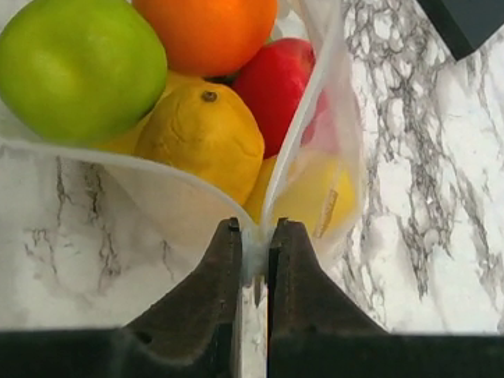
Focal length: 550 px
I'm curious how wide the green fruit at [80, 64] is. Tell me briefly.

The green fruit at [80, 64] is roughly 66 millimetres across.

